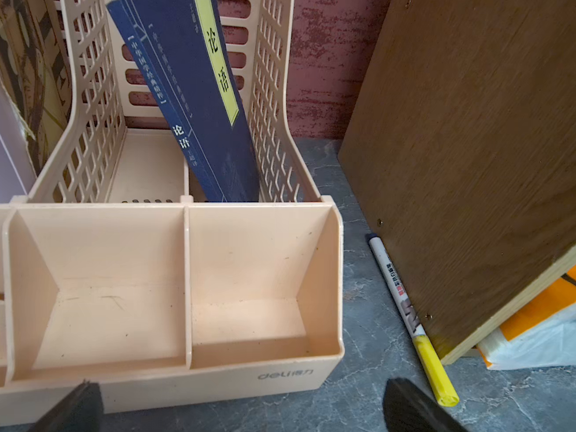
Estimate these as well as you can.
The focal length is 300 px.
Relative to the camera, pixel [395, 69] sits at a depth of 295 millimeters.
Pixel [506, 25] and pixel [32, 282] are 292 millimeters apart.
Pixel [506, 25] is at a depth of 195 millimeters.
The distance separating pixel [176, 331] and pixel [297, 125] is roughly 373 millimeters.
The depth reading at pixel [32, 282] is 132 millimeters.
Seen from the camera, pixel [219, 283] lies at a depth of 194 millimeters.
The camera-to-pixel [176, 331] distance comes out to 161 millimeters.
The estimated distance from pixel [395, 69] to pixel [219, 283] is 242 millimeters.
